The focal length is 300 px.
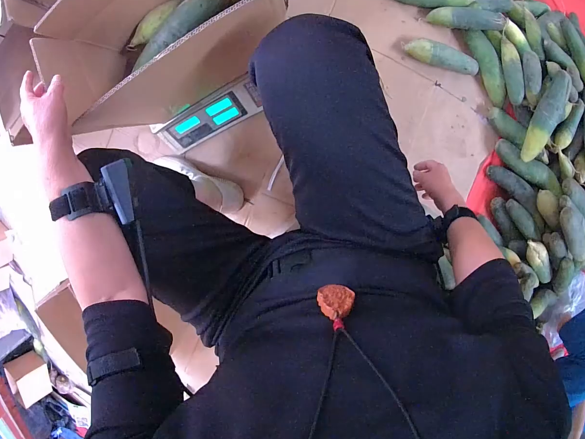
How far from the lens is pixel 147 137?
70.2 centimetres

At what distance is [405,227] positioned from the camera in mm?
343

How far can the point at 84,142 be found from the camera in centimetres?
64.1

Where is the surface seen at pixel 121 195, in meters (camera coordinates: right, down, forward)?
(-0.181, -0.023, 0.280)

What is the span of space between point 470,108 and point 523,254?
413 mm

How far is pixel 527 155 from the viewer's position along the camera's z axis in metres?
0.546

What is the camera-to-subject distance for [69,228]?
24.5cm

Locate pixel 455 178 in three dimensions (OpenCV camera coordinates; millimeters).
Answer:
(425, -95, 686)

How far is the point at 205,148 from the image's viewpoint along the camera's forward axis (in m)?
0.690

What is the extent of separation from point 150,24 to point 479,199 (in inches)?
33.85

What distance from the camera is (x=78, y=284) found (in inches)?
9.88

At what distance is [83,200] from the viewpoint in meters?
0.252

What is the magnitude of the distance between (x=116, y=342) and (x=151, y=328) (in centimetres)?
4.7

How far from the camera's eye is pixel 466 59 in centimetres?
54.9

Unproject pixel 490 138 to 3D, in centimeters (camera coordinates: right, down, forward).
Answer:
(54.5, -20.1, 65.6)
